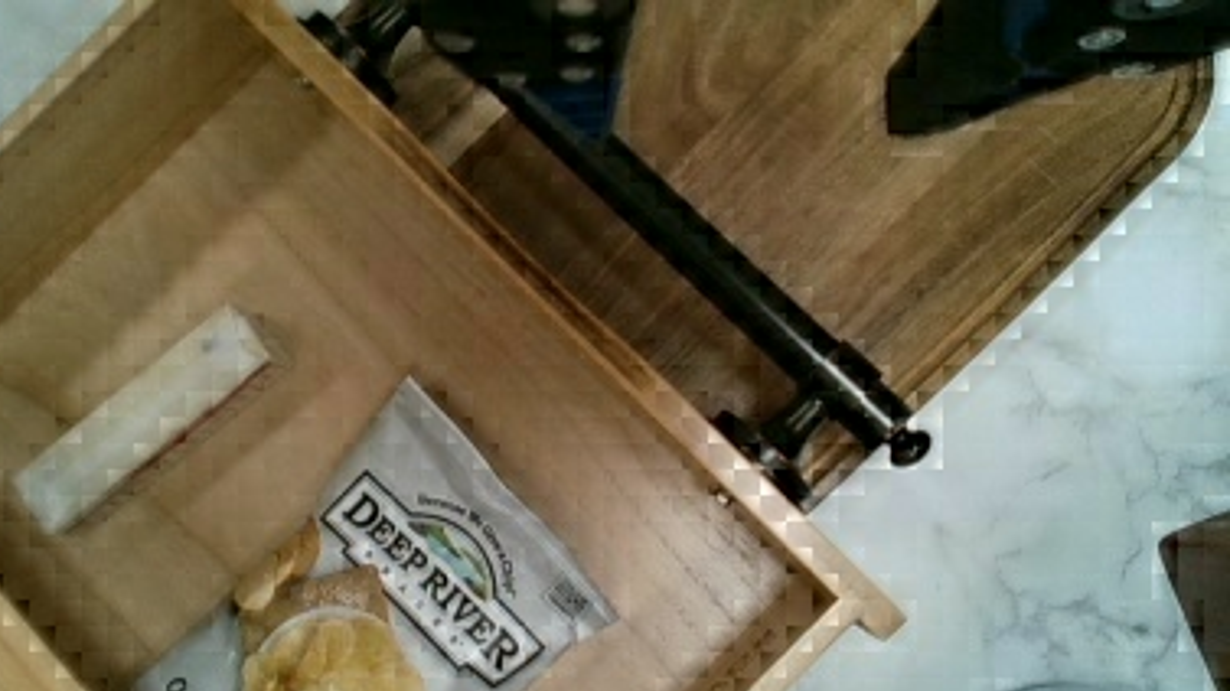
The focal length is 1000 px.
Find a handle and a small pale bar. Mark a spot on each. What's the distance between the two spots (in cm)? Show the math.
Handle: at (712, 285), depth ≈ 38.0 cm
Small pale bar: at (141, 422), depth ≈ 41.9 cm
Offset across the image ≈ 23.7 cm
Depth offset = 41.9 - 38.0 = 3.9 cm
Distance = √(offset across the image² + depth offset²) = √(23.7² + 3.9²) = 24.0 cm
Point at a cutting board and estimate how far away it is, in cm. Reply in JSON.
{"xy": [889, 246], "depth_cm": 44.4}
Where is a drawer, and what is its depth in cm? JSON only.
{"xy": [171, 246], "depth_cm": 46.6}
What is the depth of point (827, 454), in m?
0.44
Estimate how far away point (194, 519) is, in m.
0.45
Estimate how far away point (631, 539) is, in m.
0.44
